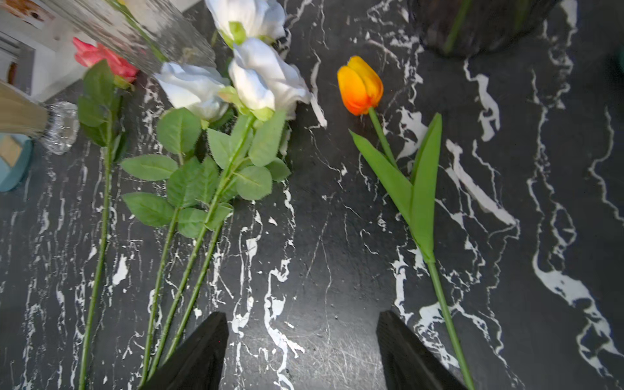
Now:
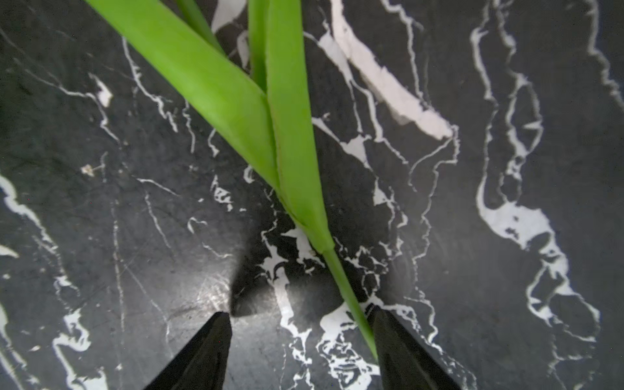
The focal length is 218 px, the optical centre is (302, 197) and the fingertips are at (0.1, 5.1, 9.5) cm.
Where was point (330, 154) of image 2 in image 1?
[442, 217]
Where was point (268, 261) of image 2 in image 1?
[396, 263]
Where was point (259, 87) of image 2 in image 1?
[411, 183]
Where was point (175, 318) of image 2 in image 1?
[335, 279]
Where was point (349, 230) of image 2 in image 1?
[447, 258]
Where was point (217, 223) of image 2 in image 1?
[375, 235]
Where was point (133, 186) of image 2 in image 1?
[341, 208]
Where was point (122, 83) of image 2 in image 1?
[353, 168]
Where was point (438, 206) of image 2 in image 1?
[506, 260]
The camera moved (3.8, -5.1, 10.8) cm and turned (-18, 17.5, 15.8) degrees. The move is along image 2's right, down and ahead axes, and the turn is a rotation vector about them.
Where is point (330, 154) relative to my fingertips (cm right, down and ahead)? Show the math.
In image 1: (442, 217)
Lens distortion: small, but non-square pixels can throw off triangulation
Depth ≈ 8.5 cm
Right of the camera ≈ 1.1 cm
Down from the camera ≈ -1.5 cm
Offset = (right, down, depth) − fingertips = (1.1, -1.5, 8.5) − (0.1, 5.1, 9.5) = (1.0, -6.6, -1.0) cm
Is that point where the fingertips would close? no
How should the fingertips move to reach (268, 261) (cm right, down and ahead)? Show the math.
In image 1: (396, 263)
Lens distortion: small
Corrected for the turn = (396, 263) rotated by (18, -17.5, -15.8) degrees = (327, 174)
Parallax in y = 174 − 261 = -87 px
Pixels from centre = 174 − 197 = -23 px
Depth = (focal length × move down − pixels from centre × move ahead) / parallax = (218 × (-5.1) − (-23) × 10.8) / (-87) = (-1111.8 − (-248.4)) / (-87) = -863.4 / (-87) = 9.9 cm
Right of the camera ≈ -1.6 cm
Down from the camera ≈ 2.7 cm
Offset = (right, down, depth) − fingertips = (-1.6, 2.7, 9.9) − (0.1, 5.1, 9.5) = (-1.7, -2.4, 0.4) cm
Is that point where the fingertips would close? no
